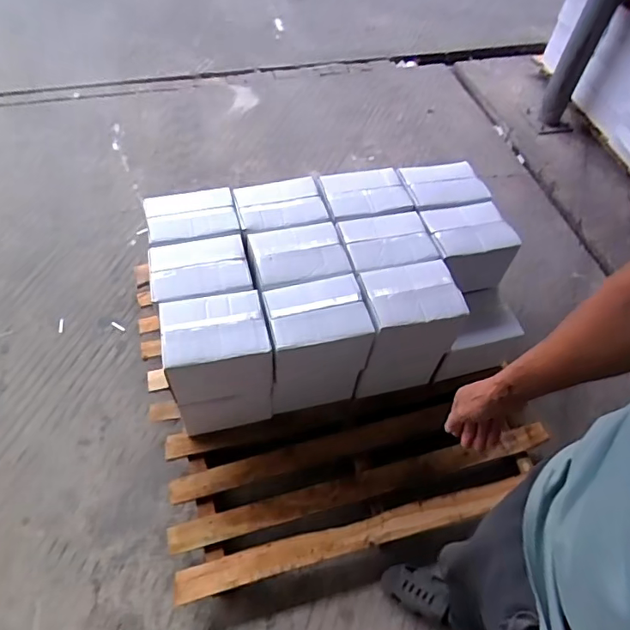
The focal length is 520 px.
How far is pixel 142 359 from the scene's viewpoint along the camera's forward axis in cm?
149.9

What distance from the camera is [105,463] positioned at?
1408 millimetres

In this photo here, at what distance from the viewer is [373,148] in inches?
94.30

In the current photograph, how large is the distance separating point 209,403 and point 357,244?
1.774 ft

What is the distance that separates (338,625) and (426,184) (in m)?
1.154

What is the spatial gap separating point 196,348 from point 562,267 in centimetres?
151.3

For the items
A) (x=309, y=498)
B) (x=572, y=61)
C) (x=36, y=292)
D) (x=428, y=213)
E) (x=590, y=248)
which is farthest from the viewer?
(x=572, y=61)

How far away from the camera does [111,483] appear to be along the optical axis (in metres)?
1.378

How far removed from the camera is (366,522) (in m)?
1.277

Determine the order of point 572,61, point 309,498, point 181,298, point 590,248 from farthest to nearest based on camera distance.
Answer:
point 572,61 > point 590,248 > point 309,498 > point 181,298

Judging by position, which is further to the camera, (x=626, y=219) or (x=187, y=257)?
(x=626, y=219)

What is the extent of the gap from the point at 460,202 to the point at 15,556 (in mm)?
1467

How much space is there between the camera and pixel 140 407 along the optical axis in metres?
1.490

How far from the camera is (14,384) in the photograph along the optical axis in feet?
4.985

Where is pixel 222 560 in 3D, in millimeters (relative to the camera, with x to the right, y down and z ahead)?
(-213, 565, 1204)

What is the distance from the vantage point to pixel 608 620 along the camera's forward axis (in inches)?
12.36

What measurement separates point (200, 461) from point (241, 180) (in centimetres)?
131.0

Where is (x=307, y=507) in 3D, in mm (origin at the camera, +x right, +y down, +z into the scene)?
(-18, 476, 1291)

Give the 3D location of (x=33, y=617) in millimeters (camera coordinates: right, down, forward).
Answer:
(-637, 686, 1184)

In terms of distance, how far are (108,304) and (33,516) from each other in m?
0.719

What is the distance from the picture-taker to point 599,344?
0.544m

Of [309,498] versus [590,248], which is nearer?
[309,498]

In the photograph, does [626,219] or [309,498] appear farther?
[626,219]
